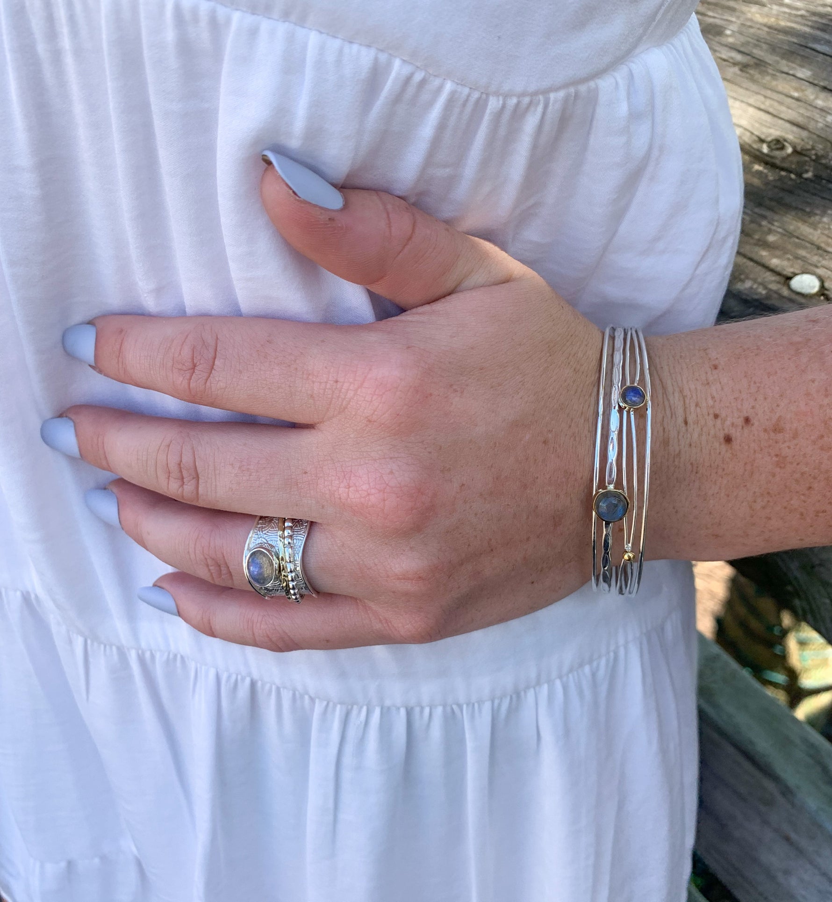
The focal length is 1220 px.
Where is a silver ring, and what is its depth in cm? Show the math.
Position in the image: (277, 557)
Opposite edges: (273, 517), (281, 594)
Size in the image = √((281 - 273)² + (594 - 517)²) = 77 px
Real size ≈ 1.9 cm
Depth = focal length × real size / size in the image = 1220 × 1.9 / 77 = 30.1 cm
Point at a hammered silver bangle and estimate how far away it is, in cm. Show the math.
Position in the image: (621, 463)
Opposite edges: (615, 592), (626, 329)
Size in the image = √((626 - 615)² + (592 - 329)²) = 263 px
Real size ≈ 6.3 cm
Depth = focal length × real size / size in the image = 1220 × 6.3 / 263 = 29.2 cm
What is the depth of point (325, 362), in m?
0.27
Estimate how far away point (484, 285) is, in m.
0.28
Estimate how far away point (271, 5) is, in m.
0.24
